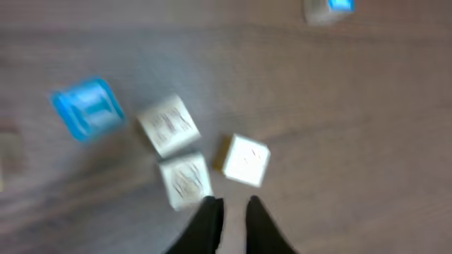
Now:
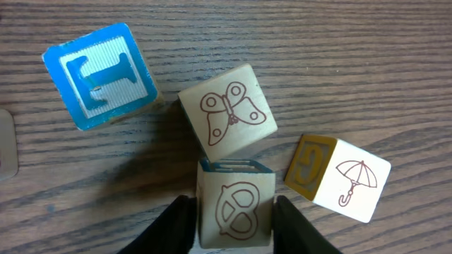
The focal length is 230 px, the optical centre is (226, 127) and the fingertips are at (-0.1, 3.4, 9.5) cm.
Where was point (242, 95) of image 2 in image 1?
[176, 115]
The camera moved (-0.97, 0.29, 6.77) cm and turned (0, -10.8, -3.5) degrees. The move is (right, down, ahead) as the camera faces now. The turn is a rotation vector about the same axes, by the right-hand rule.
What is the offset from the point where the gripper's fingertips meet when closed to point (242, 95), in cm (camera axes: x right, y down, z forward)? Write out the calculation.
In image 1: (176, 115)
Lens distortion: small
Corrected for the turn = (176, 115) rotated by (0, 10.8, 3.5) degrees = (221, 114)
Shift in x = 221 − 242 = -21 px
Pixels from centre = 221 − 226 = -5 px
Depth = (focal length × move right − pixels from centre × move ahead) / shift = (230 × (-0.97) − (-5) × 6.77) / (-21) = (-223.1 − (-33.85)) / (-21) = -189.25 / (-21) = 9.0 cm
Right of the camera = (x − centre x) × depth / focal length = (242 − 226) × 9.0 / 230 = 0.6 cm
Down from the camera = (y − centre y) × depth / focal length = (95 − 127) × 9.0 / 230 = -1.3 cm
Offset = (right, down, depth) − fingertips = (0.6, -1.3, 9.0) − (-0.1, 3.4, 9.5) = (0.7, -4.7, -0.5) cm
Is that point where the fingertips would close? no
